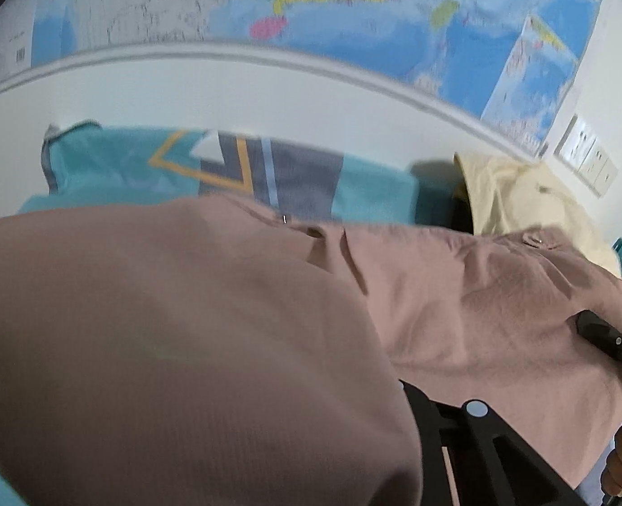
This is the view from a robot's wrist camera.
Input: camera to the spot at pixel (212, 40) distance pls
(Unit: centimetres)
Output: 22.2 cm
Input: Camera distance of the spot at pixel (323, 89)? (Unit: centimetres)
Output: 28.7 cm
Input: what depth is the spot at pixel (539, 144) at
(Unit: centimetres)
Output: 31.5 cm
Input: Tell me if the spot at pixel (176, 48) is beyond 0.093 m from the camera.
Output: Yes
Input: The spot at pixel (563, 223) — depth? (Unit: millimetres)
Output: 299 mm
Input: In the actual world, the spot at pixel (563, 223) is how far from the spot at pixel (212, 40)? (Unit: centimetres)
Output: 53.2 cm
